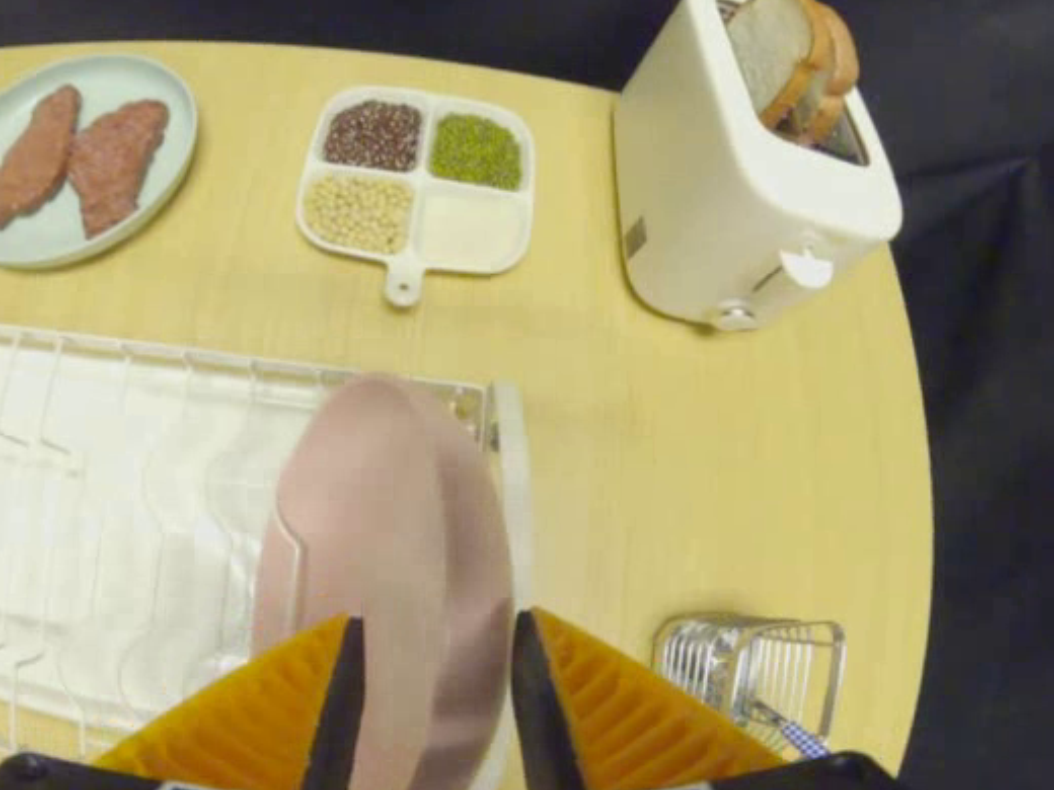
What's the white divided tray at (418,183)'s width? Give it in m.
Looks like 0.169 m.
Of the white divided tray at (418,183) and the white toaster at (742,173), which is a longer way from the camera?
The white divided tray is further.
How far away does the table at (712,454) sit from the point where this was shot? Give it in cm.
42.3 cm or so.
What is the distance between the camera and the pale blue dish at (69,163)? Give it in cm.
It's 41.4 cm away.
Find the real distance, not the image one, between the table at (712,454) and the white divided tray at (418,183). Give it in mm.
Close to 303 mm.
